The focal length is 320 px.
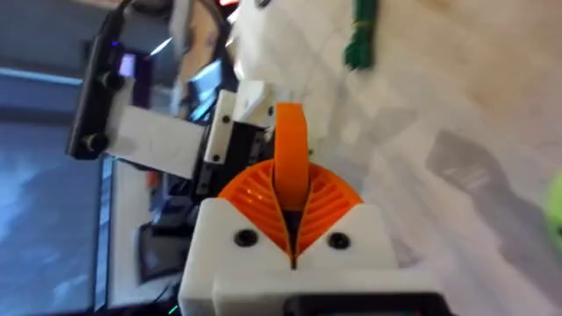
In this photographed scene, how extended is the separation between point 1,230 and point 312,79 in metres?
3.096

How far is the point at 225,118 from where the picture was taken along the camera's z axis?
1.032ft

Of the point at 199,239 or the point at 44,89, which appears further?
the point at 44,89

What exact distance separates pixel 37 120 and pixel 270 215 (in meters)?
3.768

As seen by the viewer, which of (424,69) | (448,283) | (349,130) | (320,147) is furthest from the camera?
(320,147)

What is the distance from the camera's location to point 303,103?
0.538 metres

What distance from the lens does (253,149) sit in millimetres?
327

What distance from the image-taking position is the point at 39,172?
9.351 ft

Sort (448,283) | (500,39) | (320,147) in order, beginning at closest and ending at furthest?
(500,39) → (448,283) → (320,147)

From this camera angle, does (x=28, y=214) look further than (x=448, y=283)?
Yes

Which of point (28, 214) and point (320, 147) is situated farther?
point (28, 214)

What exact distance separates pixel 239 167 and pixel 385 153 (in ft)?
0.551

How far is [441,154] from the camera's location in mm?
307

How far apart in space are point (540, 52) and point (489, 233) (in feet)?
0.476

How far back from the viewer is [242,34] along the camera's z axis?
82.9 cm

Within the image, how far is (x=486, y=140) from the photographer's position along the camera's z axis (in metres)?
0.270

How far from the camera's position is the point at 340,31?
0.462m

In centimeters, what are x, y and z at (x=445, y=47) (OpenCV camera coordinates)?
(15.6, -10.3, 31.1)

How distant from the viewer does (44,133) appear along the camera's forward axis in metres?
3.045

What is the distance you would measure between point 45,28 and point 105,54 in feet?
11.943

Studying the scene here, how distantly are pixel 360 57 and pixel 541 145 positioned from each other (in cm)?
21.7

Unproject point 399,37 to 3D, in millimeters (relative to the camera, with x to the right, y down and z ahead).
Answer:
(130, -132, 363)

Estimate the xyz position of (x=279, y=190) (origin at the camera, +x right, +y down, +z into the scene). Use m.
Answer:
(-0.003, 0.021, 0.181)
